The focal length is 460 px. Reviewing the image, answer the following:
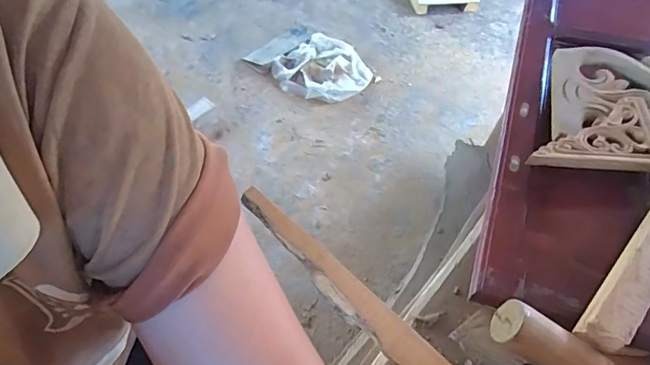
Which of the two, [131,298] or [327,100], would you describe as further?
[327,100]

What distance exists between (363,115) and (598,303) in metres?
1.433

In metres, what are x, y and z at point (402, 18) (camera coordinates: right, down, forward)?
(0.379, -0.797, 2.217)

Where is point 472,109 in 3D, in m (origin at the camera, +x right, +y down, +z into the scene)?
(0.596, -0.295, 1.834)

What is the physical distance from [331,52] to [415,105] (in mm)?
443

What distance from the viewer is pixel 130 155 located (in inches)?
7.90

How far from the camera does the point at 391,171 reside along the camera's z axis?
1.657m

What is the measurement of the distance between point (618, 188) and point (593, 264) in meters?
0.143

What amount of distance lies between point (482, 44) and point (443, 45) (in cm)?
18.5

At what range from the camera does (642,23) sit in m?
0.836

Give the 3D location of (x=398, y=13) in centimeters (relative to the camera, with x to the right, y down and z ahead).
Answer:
(36.5, -84.2, 226.9)

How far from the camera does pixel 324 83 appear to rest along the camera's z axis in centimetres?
185.0

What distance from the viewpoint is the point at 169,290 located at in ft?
0.715

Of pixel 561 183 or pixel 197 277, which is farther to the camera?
pixel 561 183

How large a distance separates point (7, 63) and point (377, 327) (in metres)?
0.391

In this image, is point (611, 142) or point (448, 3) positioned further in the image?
point (448, 3)

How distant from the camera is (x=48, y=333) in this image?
0.264 m

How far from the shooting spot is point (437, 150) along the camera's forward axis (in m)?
1.650

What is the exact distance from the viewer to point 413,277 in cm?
94.9

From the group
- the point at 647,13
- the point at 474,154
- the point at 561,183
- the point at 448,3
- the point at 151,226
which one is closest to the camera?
the point at 151,226

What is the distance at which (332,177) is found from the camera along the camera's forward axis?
159.3 centimetres

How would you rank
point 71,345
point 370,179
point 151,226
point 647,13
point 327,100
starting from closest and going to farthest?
point 151,226, point 71,345, point 647,13, point 370,179, point 327,100

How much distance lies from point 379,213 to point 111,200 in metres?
1.389
